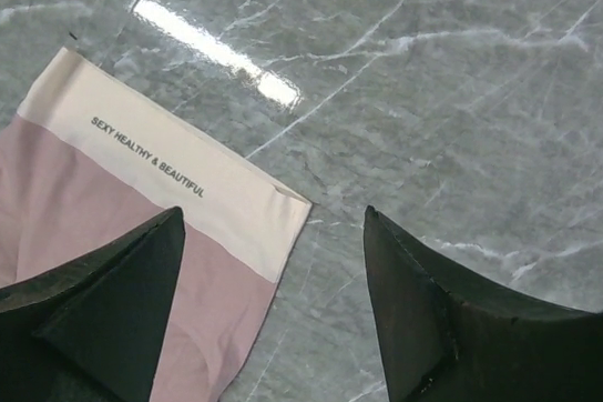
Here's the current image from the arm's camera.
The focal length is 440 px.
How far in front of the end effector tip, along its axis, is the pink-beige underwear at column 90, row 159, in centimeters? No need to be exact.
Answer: roughly 19 cm
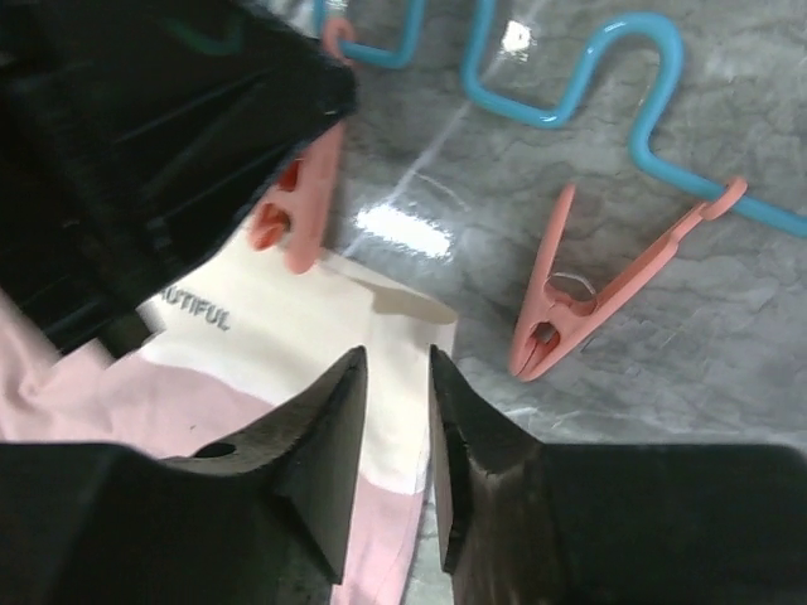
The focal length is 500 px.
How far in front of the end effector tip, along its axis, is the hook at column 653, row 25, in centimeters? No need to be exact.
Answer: roughly 5 cm
